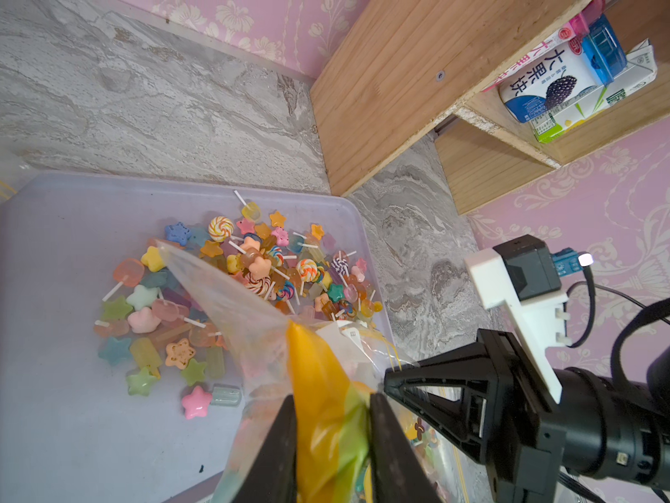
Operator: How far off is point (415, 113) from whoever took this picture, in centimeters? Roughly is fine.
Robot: 32cm.
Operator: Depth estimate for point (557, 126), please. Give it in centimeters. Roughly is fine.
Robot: 43cm.
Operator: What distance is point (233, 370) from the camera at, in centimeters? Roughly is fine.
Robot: 28cm.
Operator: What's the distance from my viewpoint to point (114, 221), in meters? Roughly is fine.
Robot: 0.26m.
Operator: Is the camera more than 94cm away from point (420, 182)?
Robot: No.
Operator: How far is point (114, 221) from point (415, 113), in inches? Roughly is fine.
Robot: 13in.
